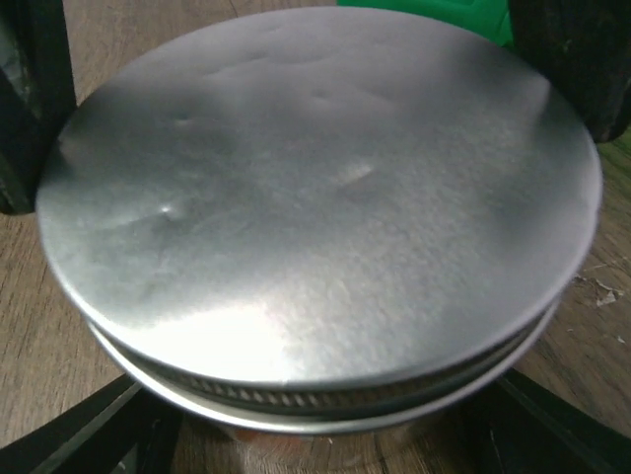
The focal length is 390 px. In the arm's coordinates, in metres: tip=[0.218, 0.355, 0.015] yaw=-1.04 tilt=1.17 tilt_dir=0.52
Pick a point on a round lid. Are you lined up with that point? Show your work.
Round lid: at (303, 197)
Where the gripper would land if it went straight down: (319, 376)
Error right in the picture ≈ -0.003 m
Error up in the picture ≈ -0.002 m
Picture right, in the arm's axes = (cos(yaw), sin(yaw)) = (cos(-1.04), sin(-1.04)) = (0.506, -0.862)
Picture up, in the arm's axes = (-sin(yaw), cos(yaw)) = (0.862, 0.506)
Move = error right * picture right + error up * picture up = -0.003 * (0.506, -0.862) + (-0.002) * (0.862, 0.506) = (-0.003, 0.002) m
Goal = tip + move = (0.218, 0.355) + (-0.003, 0.002) = (0.215, 0.357) m
Distance to move = sqrt((-0.003)^2 + 0.002^2) = 0.004 m
Lined up (within 0.02 m)? 0.004 < 0.02, so yes
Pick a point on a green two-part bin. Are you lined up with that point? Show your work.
Green two-part bin: at (483, 17)
Where the gripper would land if it went straight down: (319, 376)
Error right in the picture ≈ 0.073 m
Error up in the picture ≈ 0.151 m
Picture right, in the arm's axes = (cos(yaw), sin(yaw)) = (cos(-1.04), sin(-1.04)) = (0.506, -0.862)
Picture up, in the arm's axes = (-sin(yaw), cos(yaw)) = (0.862, 0.506)
Move = error right * picture right + error up * picture up = 0.073 * (0.506, -0.862) + 0.151 * (0.862, 0.506) = (0.167, 0.013) m
Goal = tip + move = (0.218, 0.355) + (0.167, 0.013) = (0.385, 0.368) m
Distance to move = sqrt(0.167^2 + 0.013^2) = 0.168 m
Lined up (within 0.02 m)? 0.168 >= 0.02, so no
